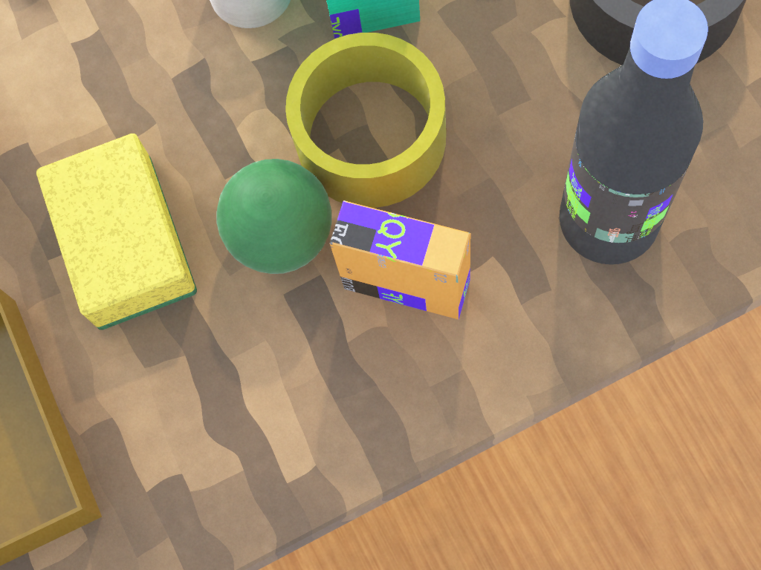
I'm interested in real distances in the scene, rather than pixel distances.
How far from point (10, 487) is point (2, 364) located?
0.243 ft

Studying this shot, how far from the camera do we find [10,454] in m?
0.72

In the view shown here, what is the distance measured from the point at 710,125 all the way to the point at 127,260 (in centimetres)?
35.8

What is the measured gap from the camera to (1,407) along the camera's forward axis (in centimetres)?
72.5

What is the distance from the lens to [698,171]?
743 mm

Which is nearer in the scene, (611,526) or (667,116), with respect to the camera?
(667,116)

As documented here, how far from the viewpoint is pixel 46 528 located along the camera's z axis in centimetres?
67.3

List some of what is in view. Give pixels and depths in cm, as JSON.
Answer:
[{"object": "box", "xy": [402, 259], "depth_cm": 64.9}, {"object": "ball", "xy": [274, 216], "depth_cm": 68.4}]

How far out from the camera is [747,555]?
5.144 ft

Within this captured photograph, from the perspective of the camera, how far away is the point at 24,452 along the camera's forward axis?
71.7 centimetres

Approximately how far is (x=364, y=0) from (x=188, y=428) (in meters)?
0.28

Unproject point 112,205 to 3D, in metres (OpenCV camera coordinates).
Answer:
(-0.157, -0.046, 0.721)

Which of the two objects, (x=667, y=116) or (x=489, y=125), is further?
(x=489, y=125)

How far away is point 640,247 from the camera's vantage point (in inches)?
27.94

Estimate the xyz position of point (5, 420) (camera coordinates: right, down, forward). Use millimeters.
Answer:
(-220, 79, 723)

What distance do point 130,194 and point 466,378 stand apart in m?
0.22

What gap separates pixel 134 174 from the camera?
2.384 ft
